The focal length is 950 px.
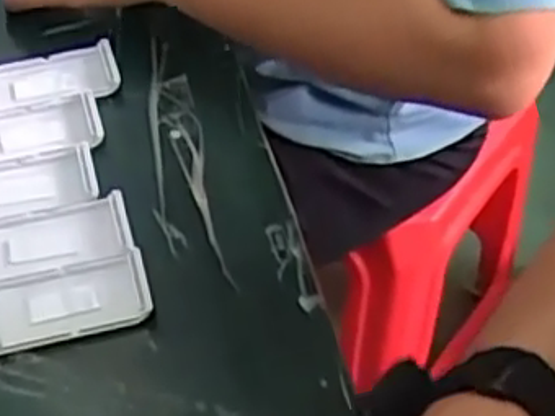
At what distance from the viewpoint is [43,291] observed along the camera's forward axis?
474 mm

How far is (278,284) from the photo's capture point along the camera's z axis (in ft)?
1.605

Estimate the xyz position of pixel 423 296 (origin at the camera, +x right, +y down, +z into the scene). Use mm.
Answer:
(147, 88, 967)

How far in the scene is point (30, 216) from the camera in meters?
0.501

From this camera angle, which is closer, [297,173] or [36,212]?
[36,212]

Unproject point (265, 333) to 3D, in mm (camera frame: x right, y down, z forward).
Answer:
(-6, 62, 473)

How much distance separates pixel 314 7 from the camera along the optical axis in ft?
1.631

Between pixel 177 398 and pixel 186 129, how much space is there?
6.61 inches

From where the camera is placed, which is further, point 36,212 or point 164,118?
point 164,118

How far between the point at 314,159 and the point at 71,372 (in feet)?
1.159

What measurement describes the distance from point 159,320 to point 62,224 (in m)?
0.078

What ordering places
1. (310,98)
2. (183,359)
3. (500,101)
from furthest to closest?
1. (310,98)
2. (500,101)
3. (183,359)

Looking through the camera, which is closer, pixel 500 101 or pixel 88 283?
pixel 88 283

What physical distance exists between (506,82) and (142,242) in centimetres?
21.7

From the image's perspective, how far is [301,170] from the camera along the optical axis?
30.12 inches

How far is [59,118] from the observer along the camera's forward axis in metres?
0.542

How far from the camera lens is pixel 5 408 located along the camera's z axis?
1.437 ft

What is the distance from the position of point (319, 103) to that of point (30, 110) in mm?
256

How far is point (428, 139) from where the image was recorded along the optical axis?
0.765m

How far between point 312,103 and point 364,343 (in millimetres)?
310

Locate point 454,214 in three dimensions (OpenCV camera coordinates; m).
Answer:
(0.175, 0.006, 0.946)

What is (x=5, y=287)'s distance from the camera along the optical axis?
47.2 cm

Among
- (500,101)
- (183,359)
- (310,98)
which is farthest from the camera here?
(310,98)
